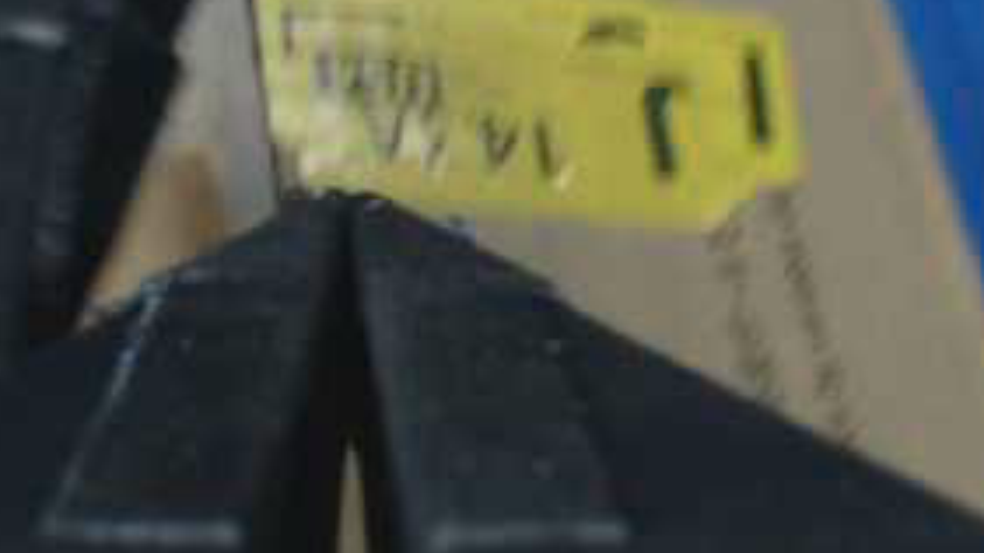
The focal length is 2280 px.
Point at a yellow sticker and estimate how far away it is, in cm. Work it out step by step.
Location: (520, 106)
Edges: (265, 78), (799, 112)
Apparent size = sqrt((799 - 265)**2 + (112 - 78)**2) = 535 px
Physical size ~ 6.1 cm
Distance = focal length * physical size / apparent size = 2280 * 6.1 / 535 = 26.0 cm
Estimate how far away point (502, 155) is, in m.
0.246
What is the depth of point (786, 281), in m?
0.241
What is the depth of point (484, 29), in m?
0.256
